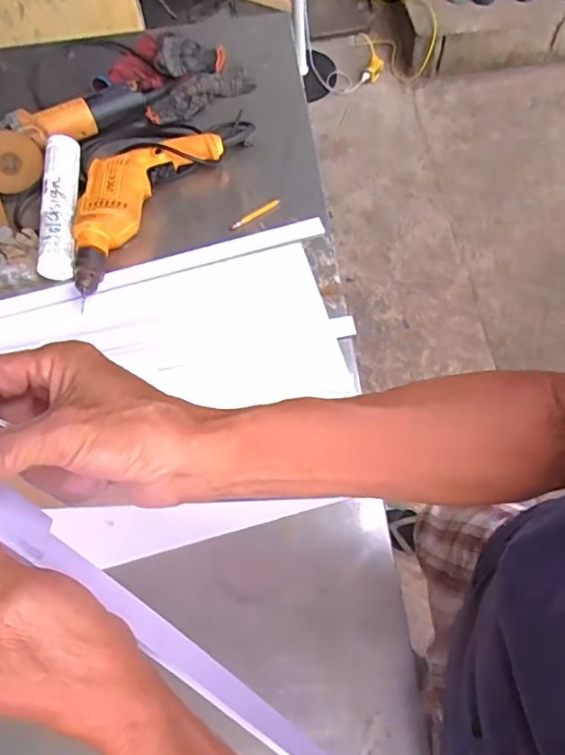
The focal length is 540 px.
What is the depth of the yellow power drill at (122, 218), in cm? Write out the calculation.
Edges: (219, 135), (75, 286)
Physical size ≈ 30.5 cm
Size in the image = √((219 − 75)² + (286 − 135)²) = 209 px
Depth = focal length × physical size ÷ size in the image = 540 × 30.5 ÷ 209 = 78.8 cm
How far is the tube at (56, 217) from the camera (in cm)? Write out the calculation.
Edges: (62, 134), (52, 280)
Physical size ≈ 21.3 cm
Size in the image = √((62 − 52)² + (280 − 134)²) = 146 px
Depth = focal length × physical size ÷ size in the image = 540 × 21.3 ÷ 146 = 78.8 cm
